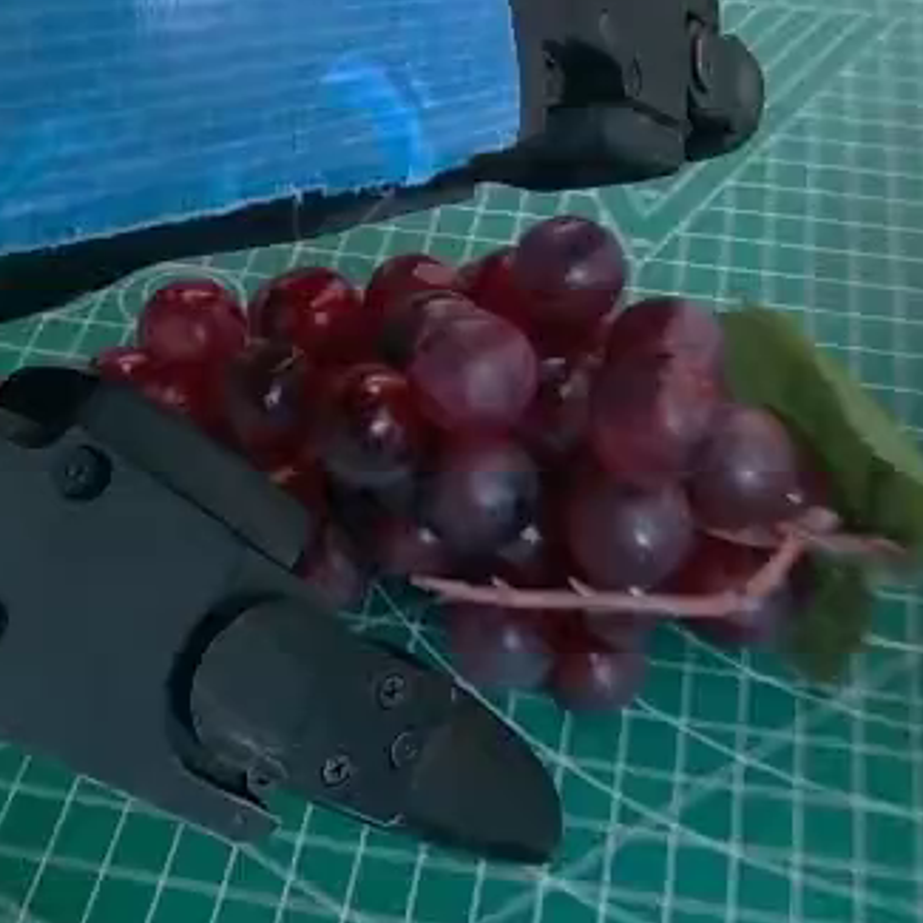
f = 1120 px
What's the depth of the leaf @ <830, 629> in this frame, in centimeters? 16.6 centimeters
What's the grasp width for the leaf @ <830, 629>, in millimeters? 11 millimeters
